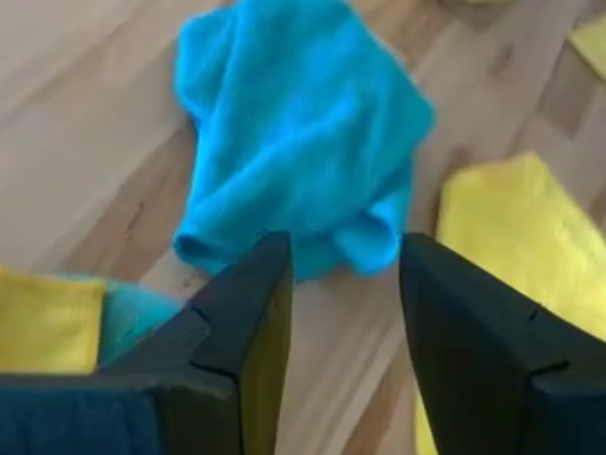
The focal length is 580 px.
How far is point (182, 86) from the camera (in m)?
0.33
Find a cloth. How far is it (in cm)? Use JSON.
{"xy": [305, 104], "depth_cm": 32.8}
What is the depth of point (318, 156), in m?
0.31
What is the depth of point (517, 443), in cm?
6.3
